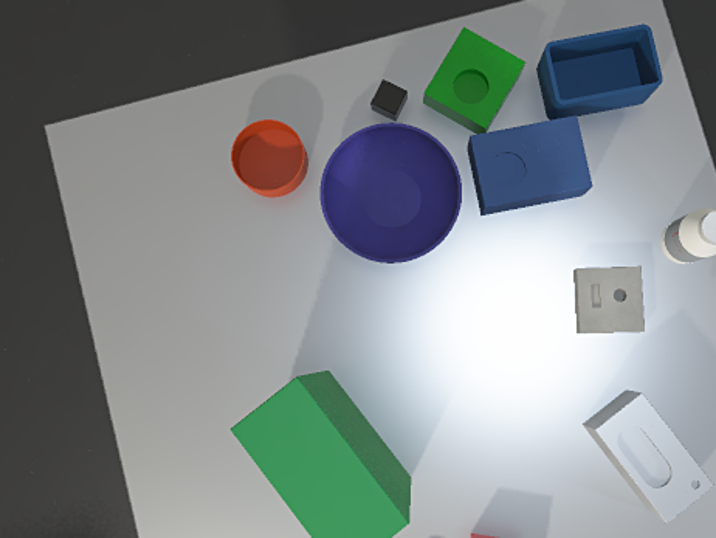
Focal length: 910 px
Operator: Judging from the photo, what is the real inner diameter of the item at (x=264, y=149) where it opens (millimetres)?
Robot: 72
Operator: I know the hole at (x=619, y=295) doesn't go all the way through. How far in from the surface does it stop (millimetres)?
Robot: 11
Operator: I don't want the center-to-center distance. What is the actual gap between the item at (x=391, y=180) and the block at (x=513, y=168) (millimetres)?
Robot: 17
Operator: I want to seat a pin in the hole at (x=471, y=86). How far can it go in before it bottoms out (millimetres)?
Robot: 15
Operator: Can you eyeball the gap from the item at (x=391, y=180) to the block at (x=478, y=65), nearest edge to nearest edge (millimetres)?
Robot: 34
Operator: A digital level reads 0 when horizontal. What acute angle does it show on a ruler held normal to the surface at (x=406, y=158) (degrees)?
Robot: 63
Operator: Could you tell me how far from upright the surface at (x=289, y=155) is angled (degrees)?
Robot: 90
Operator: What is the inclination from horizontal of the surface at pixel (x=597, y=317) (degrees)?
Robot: 1
